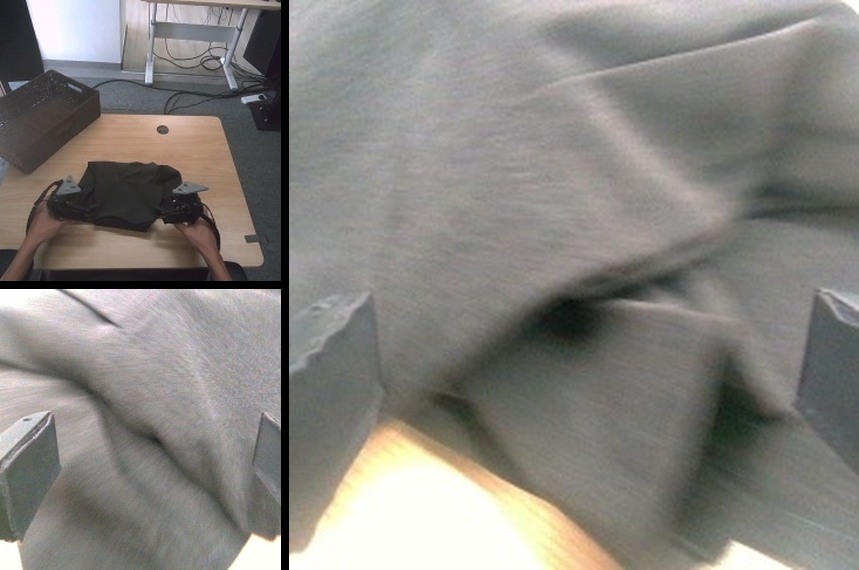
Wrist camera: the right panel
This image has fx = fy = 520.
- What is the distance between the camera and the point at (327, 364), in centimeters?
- ~7.4 cm
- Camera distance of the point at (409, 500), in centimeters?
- ~13.4 cm
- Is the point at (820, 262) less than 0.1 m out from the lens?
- nope
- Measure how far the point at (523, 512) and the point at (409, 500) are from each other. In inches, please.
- ~1.2 in
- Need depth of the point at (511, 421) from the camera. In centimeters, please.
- ~14.4 cm
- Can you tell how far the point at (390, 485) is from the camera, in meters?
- ~0.132 m
